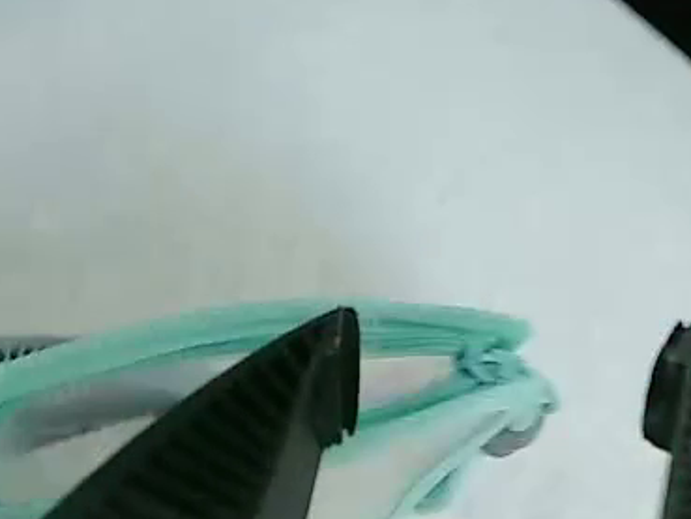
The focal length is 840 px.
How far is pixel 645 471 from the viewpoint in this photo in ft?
1.234

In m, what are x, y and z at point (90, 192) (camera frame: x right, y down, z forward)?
(-0.121, -0.033, 0.413)

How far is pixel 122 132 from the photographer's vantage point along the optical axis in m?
0.428

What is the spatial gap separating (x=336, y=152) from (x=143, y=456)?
34.4 centimetres

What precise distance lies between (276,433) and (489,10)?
42.1 cm

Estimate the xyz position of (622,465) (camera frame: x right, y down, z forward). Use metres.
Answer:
(0.123, 0.092, 0.376)

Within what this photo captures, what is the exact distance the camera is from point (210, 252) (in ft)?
1.332

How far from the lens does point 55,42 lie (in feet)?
1.461

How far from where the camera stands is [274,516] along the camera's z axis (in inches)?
3.89

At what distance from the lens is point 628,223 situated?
0.429 m

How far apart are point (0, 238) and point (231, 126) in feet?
0.390

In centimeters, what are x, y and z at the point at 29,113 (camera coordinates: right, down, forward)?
(-15.6, -7.3, 42.8)

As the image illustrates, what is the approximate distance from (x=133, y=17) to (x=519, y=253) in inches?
9.46

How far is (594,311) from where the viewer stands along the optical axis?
0.407m

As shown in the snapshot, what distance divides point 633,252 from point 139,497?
372 mm

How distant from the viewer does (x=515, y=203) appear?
429mm

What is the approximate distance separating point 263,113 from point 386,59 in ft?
0.252

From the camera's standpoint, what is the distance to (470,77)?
18.07 inches
